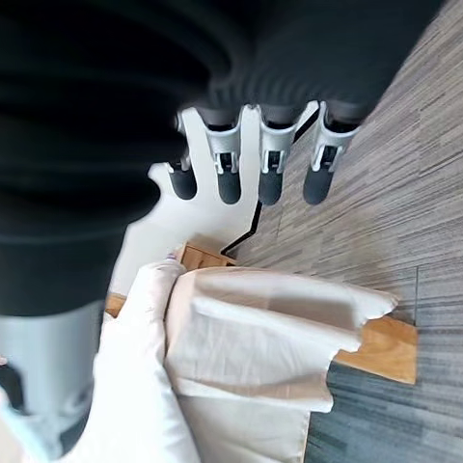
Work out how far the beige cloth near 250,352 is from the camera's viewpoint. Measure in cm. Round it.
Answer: 51 centimetres.
